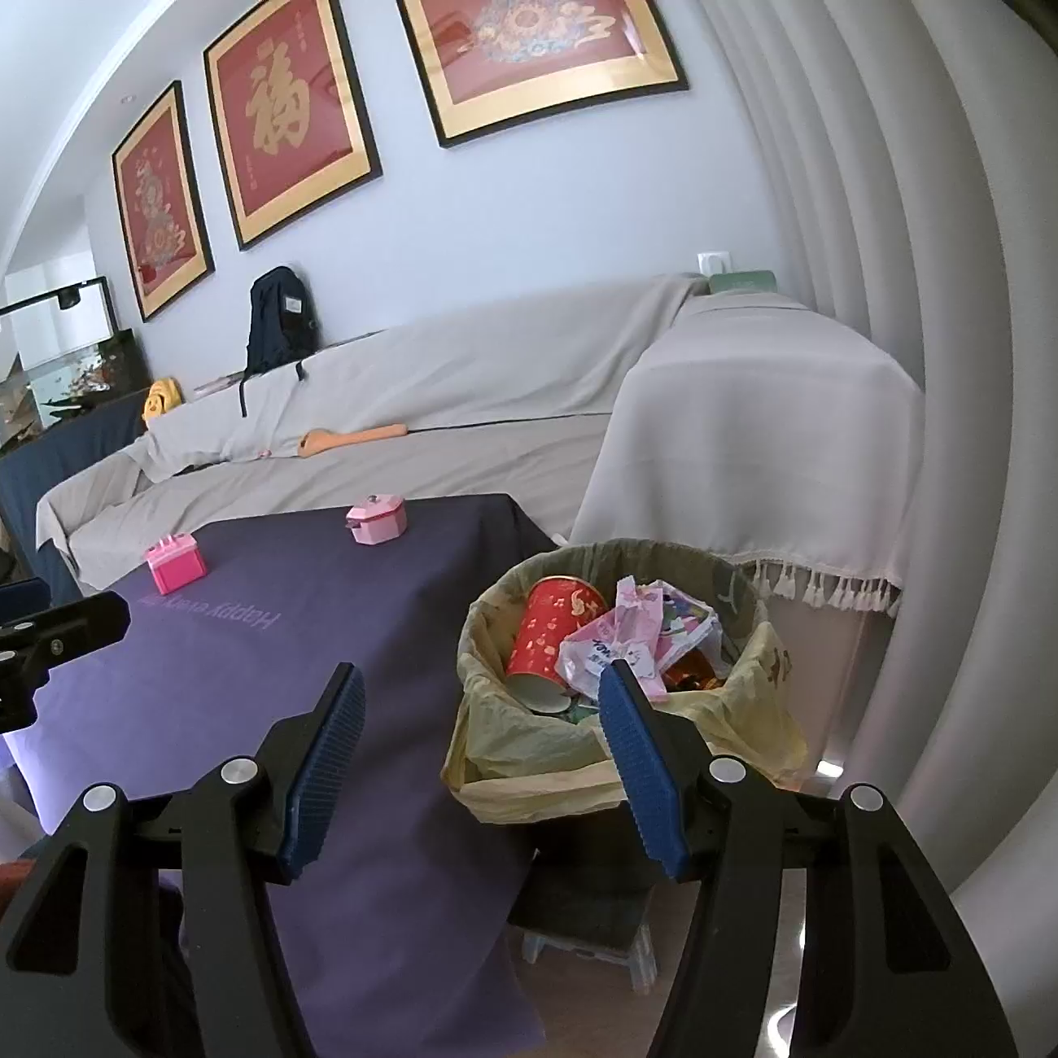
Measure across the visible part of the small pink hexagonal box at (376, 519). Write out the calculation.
Real size ~ 6.8 cm
Endpoints: (346, 519), (406, 519)
Size in the image = 406 - 346 = 60 px
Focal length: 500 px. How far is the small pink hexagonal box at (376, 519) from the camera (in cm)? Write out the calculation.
Distance from the camera = focal length * real size / size in the image = 500 * 6.8 / 60 = 56.7 cm
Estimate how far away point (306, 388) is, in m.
1.42
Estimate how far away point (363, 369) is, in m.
1.30
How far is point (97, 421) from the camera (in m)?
1.86
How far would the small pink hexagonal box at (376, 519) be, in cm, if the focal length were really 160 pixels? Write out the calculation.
Distance from the camera = focal length * real size / size in the image = 160 * 6.8 / 60 = 18.1 cm
